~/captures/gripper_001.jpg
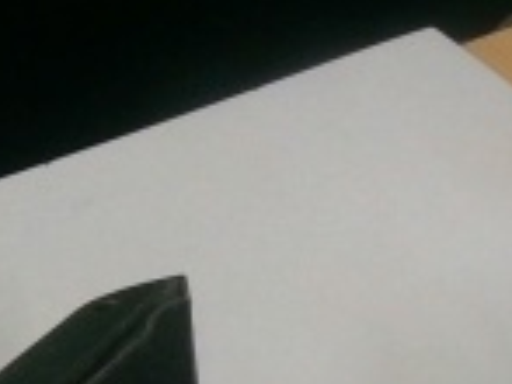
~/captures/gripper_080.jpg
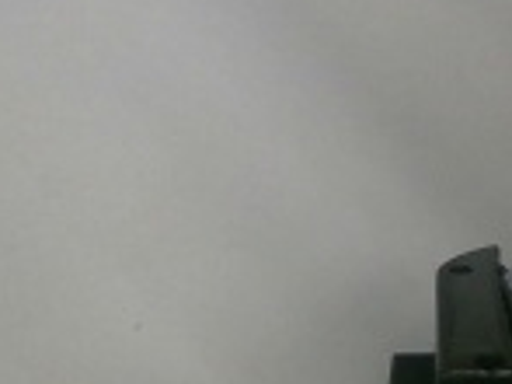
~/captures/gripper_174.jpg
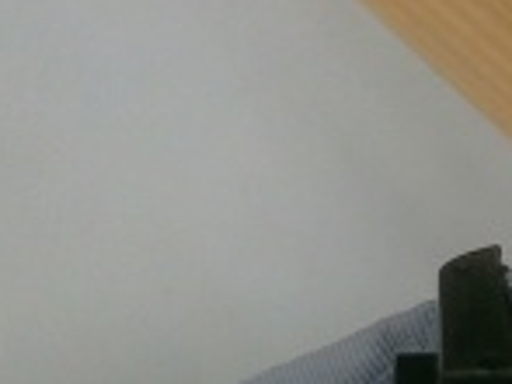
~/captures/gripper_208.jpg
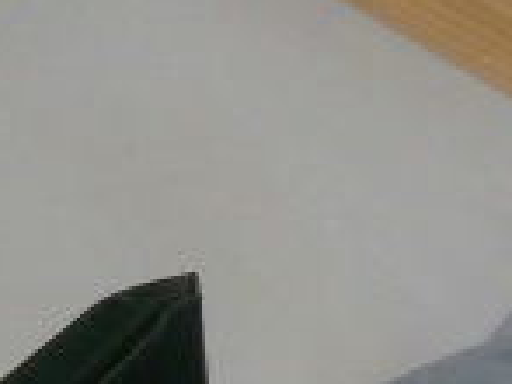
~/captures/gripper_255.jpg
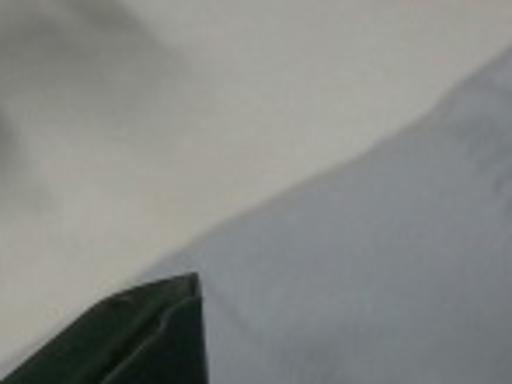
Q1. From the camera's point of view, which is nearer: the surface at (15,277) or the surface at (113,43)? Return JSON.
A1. {"estimate": "surface at (15,277)"}

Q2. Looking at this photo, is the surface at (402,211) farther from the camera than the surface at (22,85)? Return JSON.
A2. {"estimate": false}

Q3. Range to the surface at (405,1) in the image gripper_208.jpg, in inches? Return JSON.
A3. {"estimate_in": 17.5}

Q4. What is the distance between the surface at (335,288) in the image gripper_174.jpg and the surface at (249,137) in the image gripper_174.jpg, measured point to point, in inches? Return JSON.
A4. {"estimate_in": 2.4}

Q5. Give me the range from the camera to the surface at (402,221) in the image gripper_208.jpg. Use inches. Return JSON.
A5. {"estimate_in": 11.7}

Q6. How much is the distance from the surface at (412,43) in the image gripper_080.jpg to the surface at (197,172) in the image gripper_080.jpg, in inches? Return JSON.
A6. {"estimate_in": 1.7}

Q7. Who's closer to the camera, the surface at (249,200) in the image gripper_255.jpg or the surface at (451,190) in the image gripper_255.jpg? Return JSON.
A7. {"estimate": "surface at (451,190) in the image gripper_255.jpg"}

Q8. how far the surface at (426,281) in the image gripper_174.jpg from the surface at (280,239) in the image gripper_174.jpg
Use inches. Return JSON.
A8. {"estimate_in": 1.8}

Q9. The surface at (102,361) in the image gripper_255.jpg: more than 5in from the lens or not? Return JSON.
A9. {"estimate": false}

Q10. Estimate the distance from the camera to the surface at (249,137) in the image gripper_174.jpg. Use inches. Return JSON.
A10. {"estimate_in": 10.1}

